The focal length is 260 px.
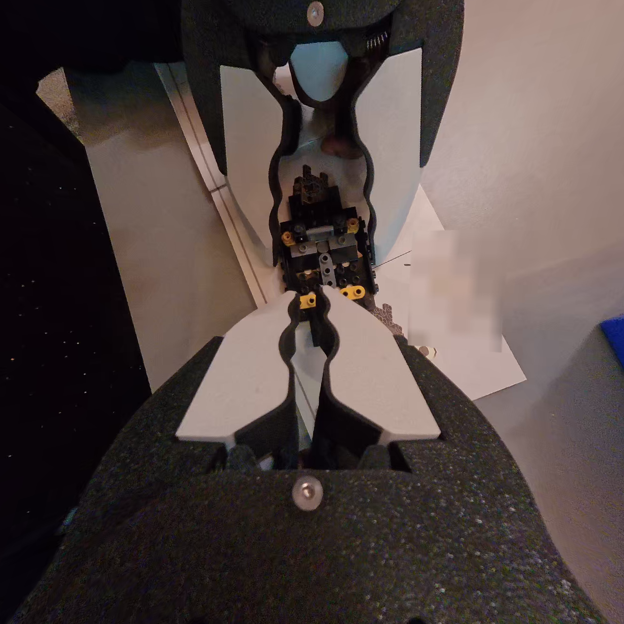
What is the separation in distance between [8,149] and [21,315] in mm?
109

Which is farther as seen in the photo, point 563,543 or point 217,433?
point 563,543

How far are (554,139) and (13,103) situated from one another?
0.371 metres

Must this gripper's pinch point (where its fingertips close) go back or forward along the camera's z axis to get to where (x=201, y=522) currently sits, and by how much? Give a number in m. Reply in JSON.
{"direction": "back", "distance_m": 0.098}

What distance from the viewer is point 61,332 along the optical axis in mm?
177

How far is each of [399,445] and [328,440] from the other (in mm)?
106

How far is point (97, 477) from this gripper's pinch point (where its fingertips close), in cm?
10.9

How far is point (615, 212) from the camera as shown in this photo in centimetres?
15.5

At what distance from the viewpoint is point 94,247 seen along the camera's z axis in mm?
191

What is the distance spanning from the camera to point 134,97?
199 mm

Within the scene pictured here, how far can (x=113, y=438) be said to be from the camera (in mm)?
209

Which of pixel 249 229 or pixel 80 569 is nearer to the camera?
pixel 80 569

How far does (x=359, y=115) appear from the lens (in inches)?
4.30

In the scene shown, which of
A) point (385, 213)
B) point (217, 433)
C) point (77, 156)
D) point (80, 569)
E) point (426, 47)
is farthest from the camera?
point (77, 156)

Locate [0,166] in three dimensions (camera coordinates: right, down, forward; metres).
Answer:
(-0.194, -0.090, 0.163)

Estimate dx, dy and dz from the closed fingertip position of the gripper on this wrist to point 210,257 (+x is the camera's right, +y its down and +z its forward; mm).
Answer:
(-68, -28, 36)

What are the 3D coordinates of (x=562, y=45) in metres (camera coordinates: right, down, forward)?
(0.160, -0.170, 0.167)

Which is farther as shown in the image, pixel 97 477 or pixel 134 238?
pixel 134 238

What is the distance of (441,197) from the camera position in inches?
6.58

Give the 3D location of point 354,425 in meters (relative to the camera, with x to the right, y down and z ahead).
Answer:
(0.011, 0.029, 0.067)

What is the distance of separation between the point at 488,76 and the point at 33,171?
31.1cm

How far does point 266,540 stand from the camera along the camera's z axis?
0.044 m

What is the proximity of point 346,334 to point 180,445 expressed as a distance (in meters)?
0.060

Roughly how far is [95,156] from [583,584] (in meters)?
0.407

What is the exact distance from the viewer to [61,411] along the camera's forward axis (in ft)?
0.592

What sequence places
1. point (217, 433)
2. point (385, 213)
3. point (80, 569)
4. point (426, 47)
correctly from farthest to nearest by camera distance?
1. point (385, 213)
2. point (426, 47)
3. point (217, 433)
4. point (80, 569)

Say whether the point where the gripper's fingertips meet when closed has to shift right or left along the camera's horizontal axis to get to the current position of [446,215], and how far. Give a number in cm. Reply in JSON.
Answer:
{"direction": "right", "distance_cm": 8.7}
